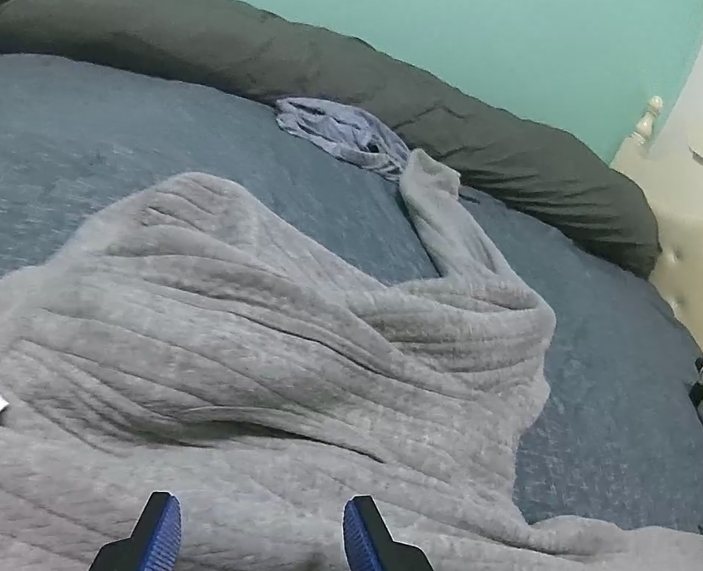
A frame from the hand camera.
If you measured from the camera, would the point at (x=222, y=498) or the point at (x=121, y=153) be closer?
The point at (x=222, y=498).

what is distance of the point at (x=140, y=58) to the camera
Approximately 27.1 inches.

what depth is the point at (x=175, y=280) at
Approximately 8.2 inches.

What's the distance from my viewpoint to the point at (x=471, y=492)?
Approximately 8.7 inches.

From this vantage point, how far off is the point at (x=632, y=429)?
Approximately 17.7 inches.

